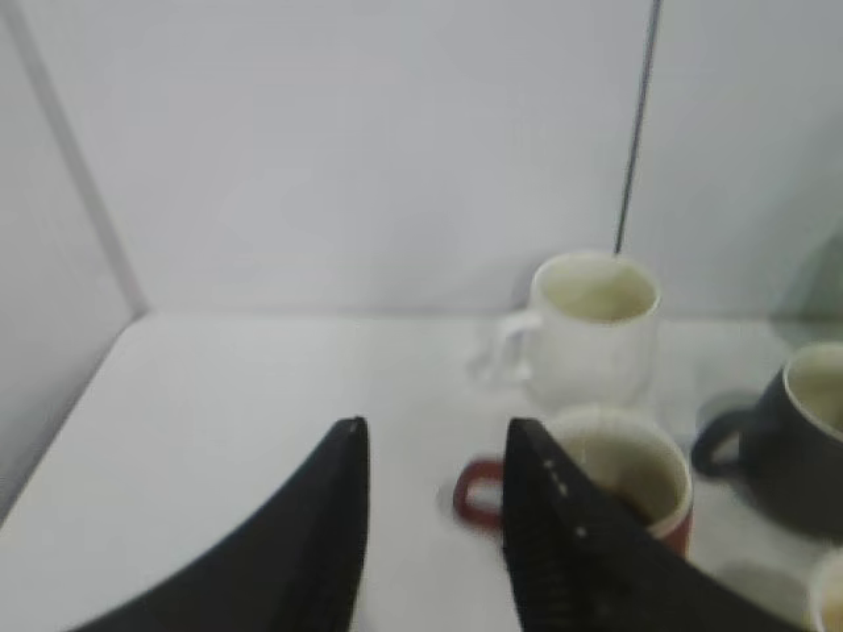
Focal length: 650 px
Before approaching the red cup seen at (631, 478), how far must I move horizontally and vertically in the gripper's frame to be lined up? 109 mm to the right, 143 mm down
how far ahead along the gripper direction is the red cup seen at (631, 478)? 194 mm
